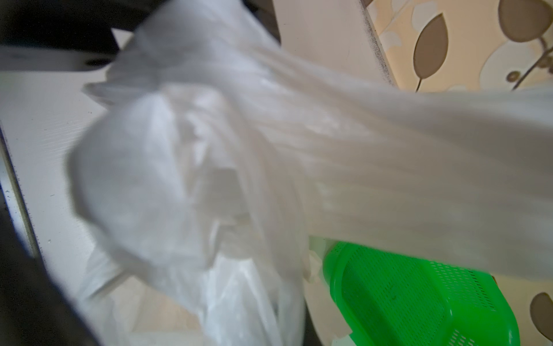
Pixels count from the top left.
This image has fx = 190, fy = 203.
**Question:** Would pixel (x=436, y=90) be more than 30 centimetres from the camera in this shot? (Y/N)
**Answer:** Y

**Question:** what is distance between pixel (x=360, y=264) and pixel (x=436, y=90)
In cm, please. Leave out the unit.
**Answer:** 39.4

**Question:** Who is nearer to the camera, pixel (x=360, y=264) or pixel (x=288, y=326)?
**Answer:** pixel (x=288, y=326)

